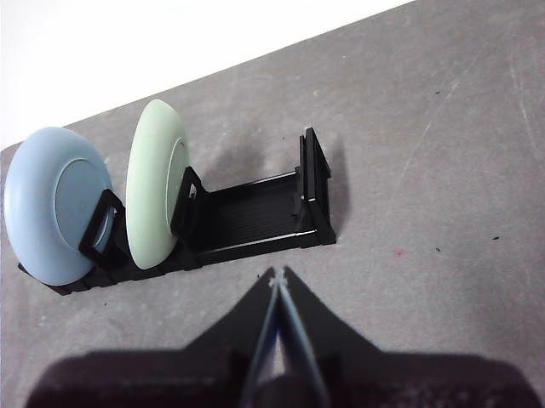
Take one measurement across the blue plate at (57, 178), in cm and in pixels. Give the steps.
Real size: about 18.0 cm
Edge pixels: (36, 277), (71, 131)
Apparent size = sqrt((71 - 36)^2 + (277 - 131)^2) = 150 px
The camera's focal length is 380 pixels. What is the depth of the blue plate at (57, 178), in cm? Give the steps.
Depth = focal length * real size / apparent size = 380 * 18.0 / 150 = 45.6 cm
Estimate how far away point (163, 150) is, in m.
0.39
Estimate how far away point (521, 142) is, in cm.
42.8
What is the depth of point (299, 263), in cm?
43.4
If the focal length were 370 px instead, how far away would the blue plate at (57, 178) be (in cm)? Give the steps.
Depth = focal length * real size / apparent size = 370 * 18.0 / 150 = 44.4 cm
